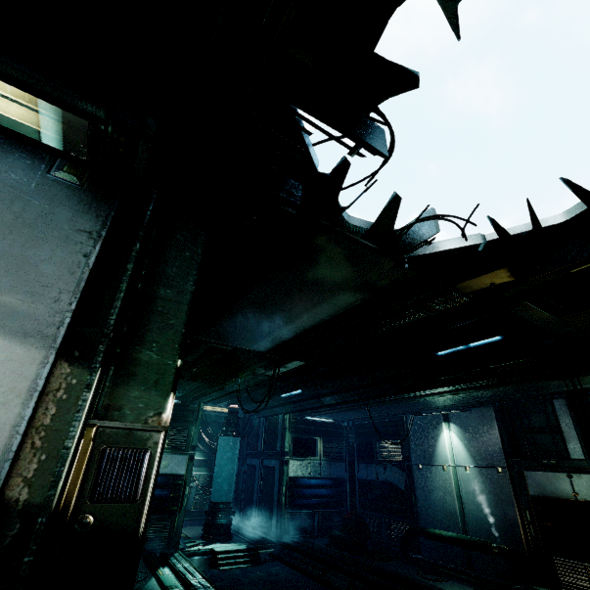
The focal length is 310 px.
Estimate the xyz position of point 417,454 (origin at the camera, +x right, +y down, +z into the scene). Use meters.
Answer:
(4.50, 5.86, 11.46)

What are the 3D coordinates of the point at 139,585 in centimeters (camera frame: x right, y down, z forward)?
(-347, 649, 700)

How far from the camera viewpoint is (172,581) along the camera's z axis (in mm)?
7180

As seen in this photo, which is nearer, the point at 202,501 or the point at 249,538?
the point at 249,538

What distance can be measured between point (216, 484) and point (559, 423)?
39.2 ft

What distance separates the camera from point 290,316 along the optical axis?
4.44m

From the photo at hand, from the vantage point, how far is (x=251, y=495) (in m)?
13.9

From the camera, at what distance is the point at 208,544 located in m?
10.8

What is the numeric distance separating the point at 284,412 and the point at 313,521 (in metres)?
4.27

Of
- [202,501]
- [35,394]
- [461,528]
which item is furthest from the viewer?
[202,501]

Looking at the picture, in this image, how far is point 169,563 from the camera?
8444 mm

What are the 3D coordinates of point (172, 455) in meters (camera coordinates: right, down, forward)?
(-4.12, 5.42, 10.59)

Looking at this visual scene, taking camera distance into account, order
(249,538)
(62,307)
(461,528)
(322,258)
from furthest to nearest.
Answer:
(249,538), (461,528), (322,258), (62,307)

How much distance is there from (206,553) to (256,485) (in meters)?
3.84

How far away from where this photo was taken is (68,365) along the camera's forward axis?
1245 mm

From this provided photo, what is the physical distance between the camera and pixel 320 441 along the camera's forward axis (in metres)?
13.7

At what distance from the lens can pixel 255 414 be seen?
15.2m

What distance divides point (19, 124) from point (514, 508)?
1216 centimetres

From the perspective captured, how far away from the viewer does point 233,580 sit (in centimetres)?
914

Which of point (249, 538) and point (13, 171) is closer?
point (13, 171)

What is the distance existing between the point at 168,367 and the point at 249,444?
51.5 ft

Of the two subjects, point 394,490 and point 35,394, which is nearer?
point 35,394

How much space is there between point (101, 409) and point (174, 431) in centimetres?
1111
